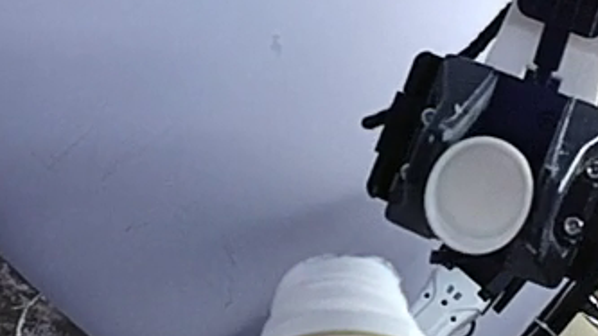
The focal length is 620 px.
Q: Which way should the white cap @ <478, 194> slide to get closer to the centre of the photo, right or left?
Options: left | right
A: left
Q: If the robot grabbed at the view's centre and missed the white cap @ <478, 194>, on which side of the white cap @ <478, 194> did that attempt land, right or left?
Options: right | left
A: left
